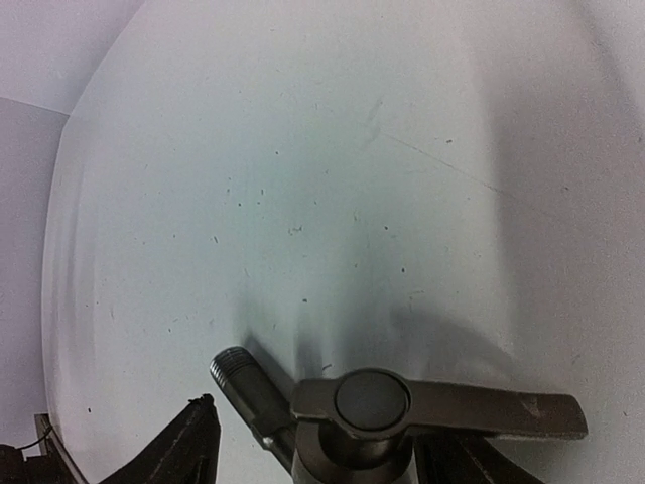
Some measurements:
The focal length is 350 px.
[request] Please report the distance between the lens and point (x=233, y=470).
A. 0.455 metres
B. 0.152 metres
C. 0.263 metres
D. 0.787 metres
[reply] B
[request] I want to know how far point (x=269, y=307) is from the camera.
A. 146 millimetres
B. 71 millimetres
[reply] A
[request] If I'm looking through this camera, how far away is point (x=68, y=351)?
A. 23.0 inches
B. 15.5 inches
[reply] B
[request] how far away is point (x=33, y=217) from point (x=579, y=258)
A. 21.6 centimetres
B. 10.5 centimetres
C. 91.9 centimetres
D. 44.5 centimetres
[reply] C
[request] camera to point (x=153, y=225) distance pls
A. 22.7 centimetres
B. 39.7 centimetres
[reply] A
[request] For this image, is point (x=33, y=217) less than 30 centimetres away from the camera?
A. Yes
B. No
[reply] B
